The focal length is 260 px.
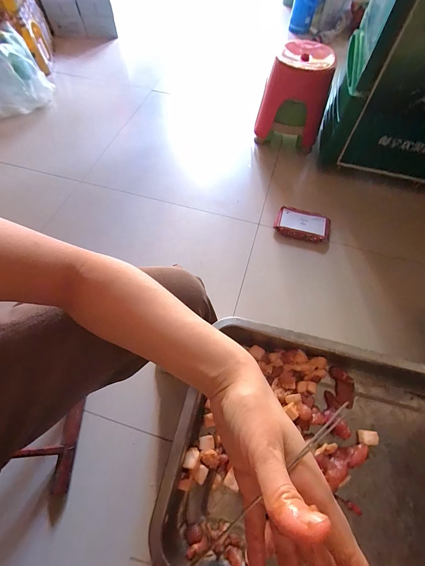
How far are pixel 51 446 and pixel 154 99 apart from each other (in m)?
1.736

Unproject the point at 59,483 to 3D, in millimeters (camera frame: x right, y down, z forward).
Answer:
(-372, 490, 624)

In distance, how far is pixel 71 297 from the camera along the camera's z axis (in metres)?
0.261

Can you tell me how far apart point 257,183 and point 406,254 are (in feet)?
2.630

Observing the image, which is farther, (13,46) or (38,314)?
(13,46)

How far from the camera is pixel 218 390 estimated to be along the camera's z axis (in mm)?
217

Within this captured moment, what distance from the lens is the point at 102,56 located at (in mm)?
1850

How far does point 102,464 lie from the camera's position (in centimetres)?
65.7

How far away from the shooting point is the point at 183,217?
3.523ft

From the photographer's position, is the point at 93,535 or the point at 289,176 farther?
the point at 289,176

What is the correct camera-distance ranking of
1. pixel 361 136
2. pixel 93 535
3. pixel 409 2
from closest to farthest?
1. pixel 93 535
2. pixel 409 2
3. pixel 361 136

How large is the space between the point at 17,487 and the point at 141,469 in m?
0.292

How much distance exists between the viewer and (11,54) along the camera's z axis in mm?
1173

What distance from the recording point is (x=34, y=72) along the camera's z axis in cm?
126.9

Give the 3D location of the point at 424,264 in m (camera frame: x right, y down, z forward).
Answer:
(0.846, -0.074, 1.023)

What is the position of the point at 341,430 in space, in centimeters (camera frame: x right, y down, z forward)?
(14.9, 17.0, 29.5)

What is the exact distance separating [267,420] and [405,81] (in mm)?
1284

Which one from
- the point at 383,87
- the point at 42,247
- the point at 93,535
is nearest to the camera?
the point at 42,247

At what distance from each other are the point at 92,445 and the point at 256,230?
0.909 metres

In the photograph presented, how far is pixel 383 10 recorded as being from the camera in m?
1.237

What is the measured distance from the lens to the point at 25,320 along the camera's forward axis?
0.338 metres

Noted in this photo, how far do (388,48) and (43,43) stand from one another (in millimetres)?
1809

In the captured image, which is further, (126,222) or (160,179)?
(160,179)
